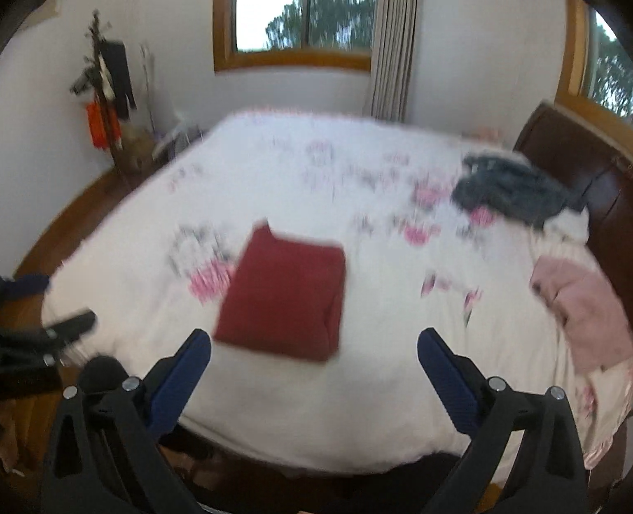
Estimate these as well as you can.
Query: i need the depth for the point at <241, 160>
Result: 1031 millimeters.
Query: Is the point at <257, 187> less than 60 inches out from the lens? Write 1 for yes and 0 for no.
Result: 1
